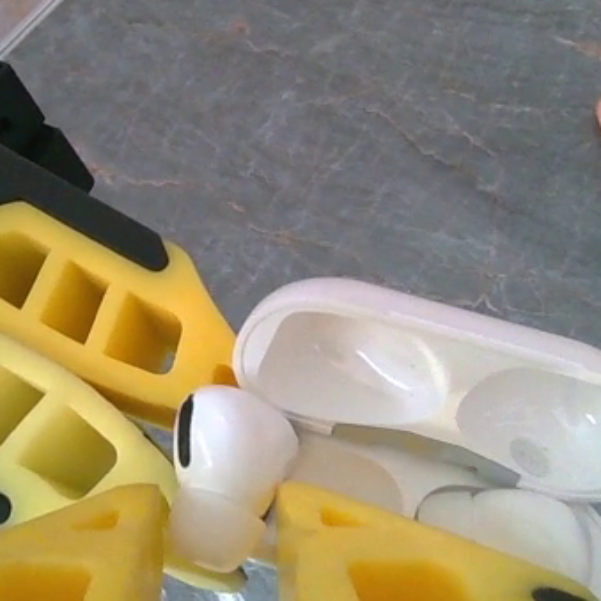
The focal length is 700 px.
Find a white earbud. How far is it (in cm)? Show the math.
Location: (220, 449)
Edges: (186, 554), (253, 395)
Size in pixels = √((253 − 186)² + (554 − 395)²) = 173 px
Real size ≈ 2.3 cm
Depth = focal length × real size / size in pixels = 700 × 2.3 / 173 = 9.3 cm
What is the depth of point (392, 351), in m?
0.10
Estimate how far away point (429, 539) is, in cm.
7.3
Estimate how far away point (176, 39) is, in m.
0.54
